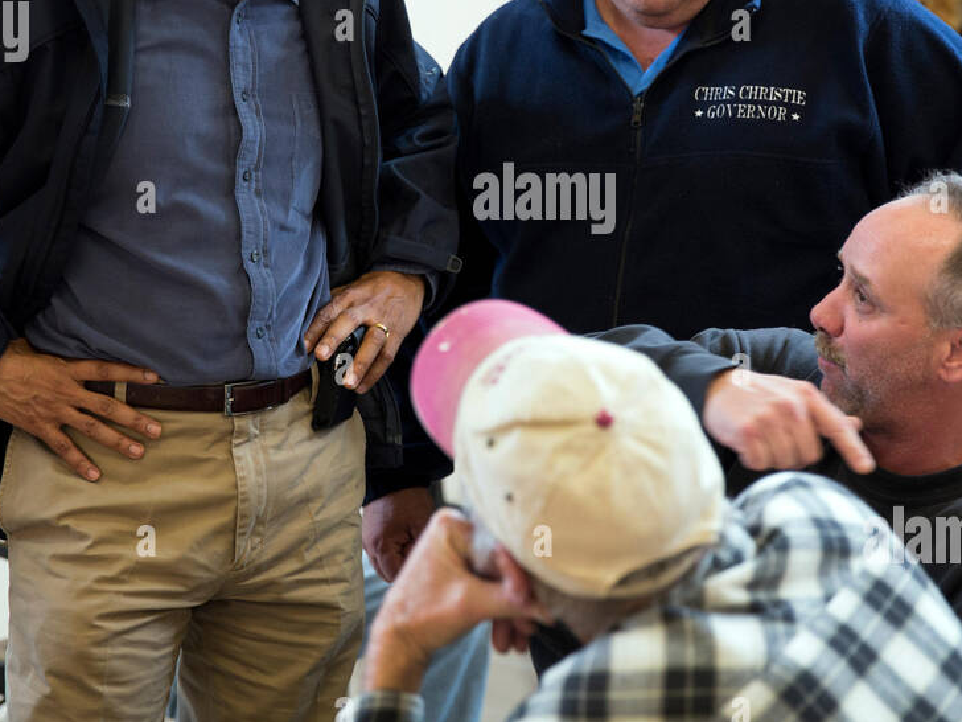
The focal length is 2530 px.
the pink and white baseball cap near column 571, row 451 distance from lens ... 6.3 ft
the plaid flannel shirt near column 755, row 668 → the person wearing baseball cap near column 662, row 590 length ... 0.3 ft
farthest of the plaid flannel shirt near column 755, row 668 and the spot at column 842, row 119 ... the spot at column 842, row 119
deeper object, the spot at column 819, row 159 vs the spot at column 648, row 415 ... the spot at column 819, row 159
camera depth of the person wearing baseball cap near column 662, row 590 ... 6.5 ft
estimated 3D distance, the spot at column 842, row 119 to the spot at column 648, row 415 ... 2.4 ft
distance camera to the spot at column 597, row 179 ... 8.3 ft
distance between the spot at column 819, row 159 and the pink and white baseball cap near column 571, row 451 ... 2.5 ft
